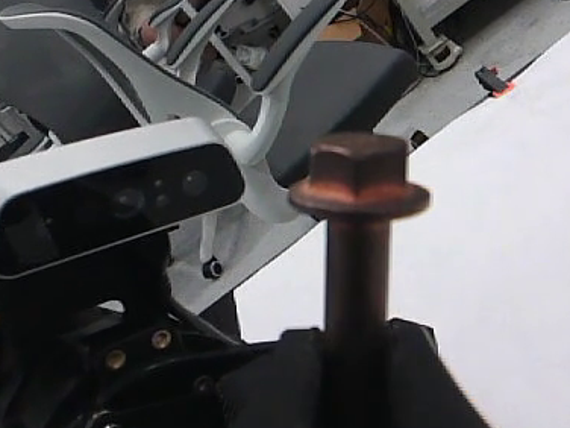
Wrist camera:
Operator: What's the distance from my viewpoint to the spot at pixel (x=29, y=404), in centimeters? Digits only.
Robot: 20.7
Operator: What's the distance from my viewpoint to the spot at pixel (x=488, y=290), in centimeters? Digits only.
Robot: 47.3
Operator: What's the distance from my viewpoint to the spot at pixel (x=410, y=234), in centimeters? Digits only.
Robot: 56.8
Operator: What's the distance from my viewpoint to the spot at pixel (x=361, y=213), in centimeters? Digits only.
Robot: 9.4
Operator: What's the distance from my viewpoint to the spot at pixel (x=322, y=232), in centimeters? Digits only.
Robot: 65.0
